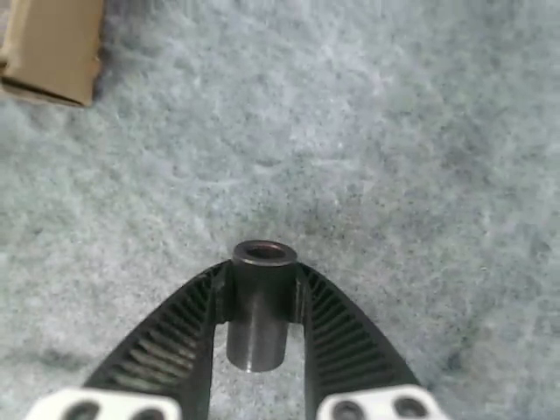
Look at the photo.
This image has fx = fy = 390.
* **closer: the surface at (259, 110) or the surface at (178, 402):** the surface at (178, 402)
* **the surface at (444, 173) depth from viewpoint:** 12.9 centimeters
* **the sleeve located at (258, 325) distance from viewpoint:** 11.3 centimeters
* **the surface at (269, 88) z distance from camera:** 12.5 centimeters
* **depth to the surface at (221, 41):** 12.3 centimeters
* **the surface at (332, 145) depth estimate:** 12.7 centimeters
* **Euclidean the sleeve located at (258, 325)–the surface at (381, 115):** 7.5 centimeters
